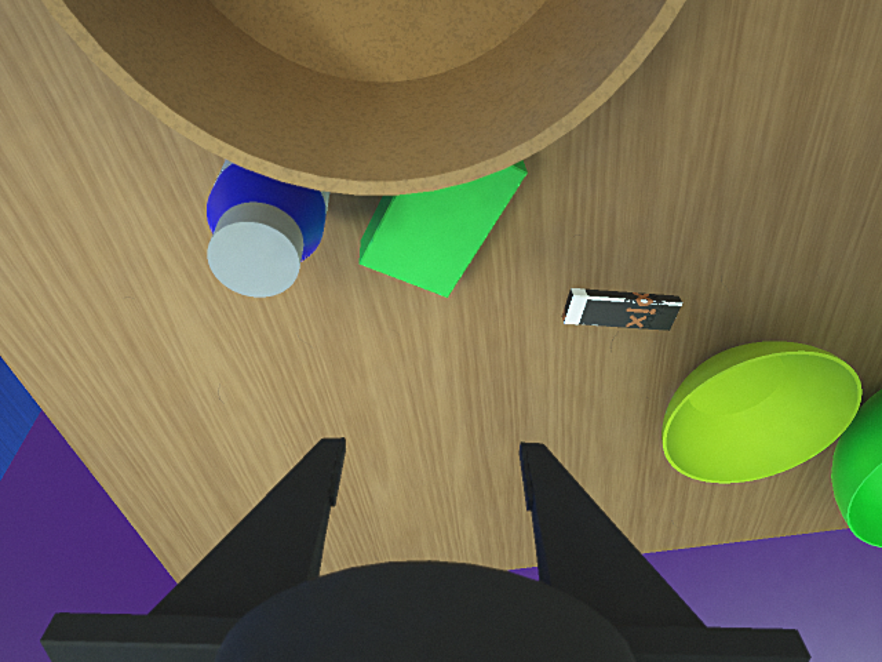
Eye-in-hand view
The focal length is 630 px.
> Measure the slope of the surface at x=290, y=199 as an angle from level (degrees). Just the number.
65
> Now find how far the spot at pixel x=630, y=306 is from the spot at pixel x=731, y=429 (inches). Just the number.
5.1
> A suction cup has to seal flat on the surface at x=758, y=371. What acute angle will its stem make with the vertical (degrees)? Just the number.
0
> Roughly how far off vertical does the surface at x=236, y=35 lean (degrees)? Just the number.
4
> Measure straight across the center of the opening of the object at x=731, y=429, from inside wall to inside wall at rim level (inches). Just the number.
4.2
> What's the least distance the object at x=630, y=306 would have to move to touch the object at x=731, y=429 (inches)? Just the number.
1.0
